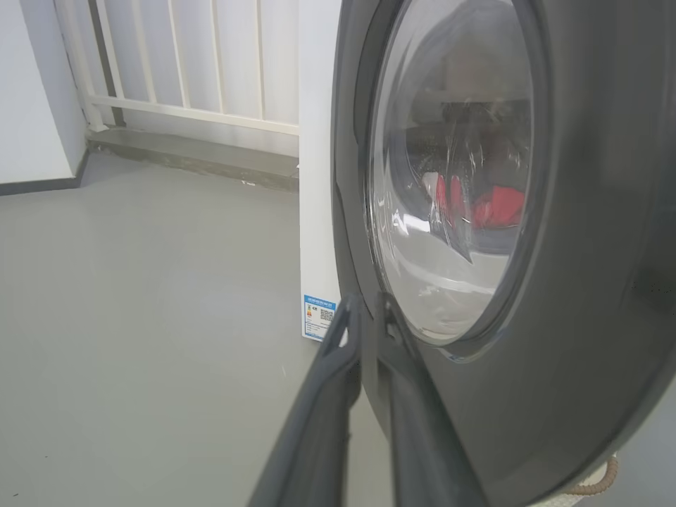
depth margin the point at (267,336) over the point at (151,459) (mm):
239
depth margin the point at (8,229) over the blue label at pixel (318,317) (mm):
459
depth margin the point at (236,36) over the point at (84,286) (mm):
449
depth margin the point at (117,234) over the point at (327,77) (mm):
683
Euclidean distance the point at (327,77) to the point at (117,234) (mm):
985
